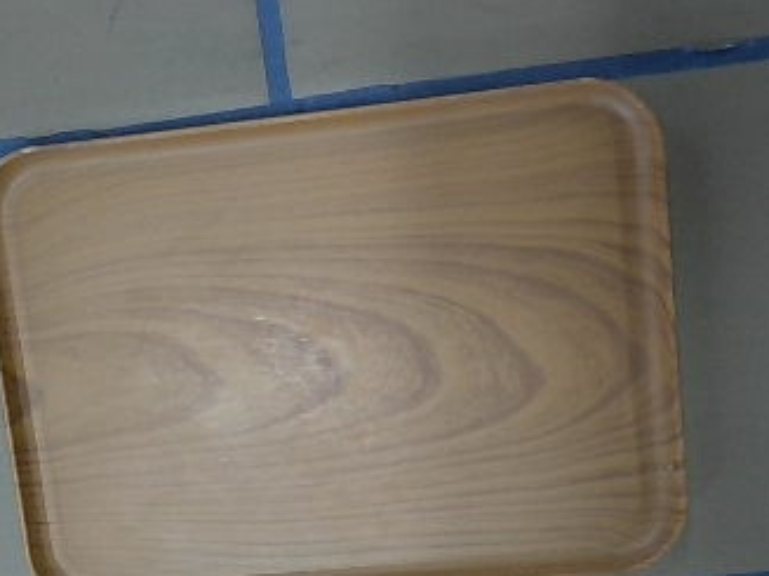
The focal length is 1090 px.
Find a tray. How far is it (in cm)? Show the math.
Position in the image: (337, 351)
Edge pixels: (4, 379), (674, 319)
Span in pixels = sqrt((674 - 4)^2 + (379 - 319)^2) = 673 px
Physical span: about 30.8 cm
Depth = focal length * physical span / span in pixels = 1090 * 30.8 / 673 = 49.9 cm
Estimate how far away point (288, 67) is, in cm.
48.2
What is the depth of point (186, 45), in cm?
48.4
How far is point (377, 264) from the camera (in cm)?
49.2
